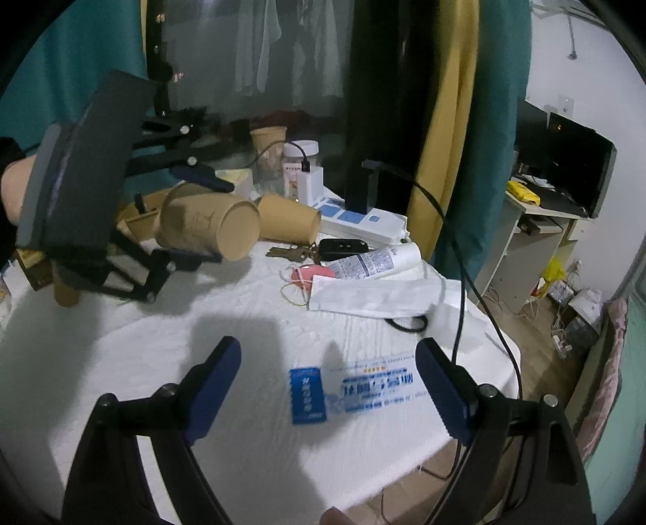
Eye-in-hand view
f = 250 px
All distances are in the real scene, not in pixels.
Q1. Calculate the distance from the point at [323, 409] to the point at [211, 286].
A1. About 20.8 cm apart.

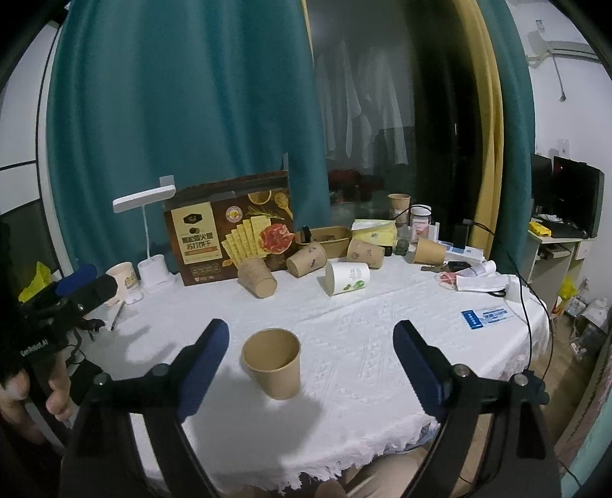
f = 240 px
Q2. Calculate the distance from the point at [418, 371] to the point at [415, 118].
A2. About 141.6 cm apart.

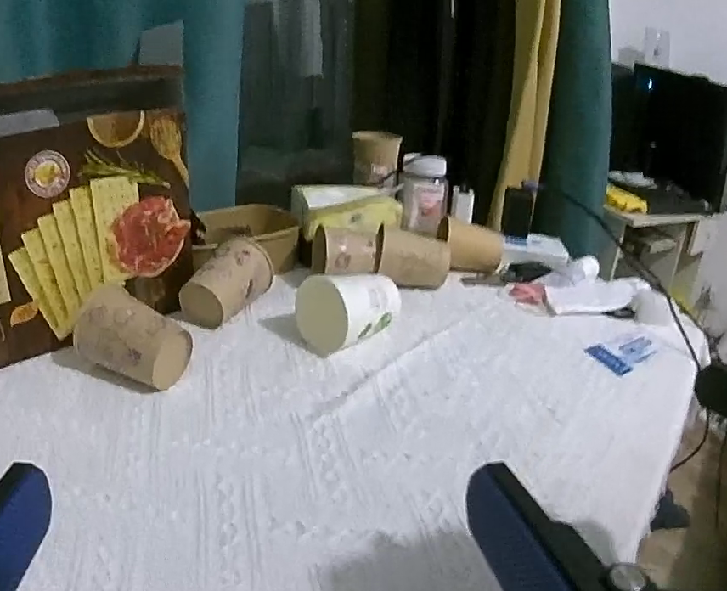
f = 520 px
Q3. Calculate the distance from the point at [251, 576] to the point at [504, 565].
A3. About 21.4 cm apart.

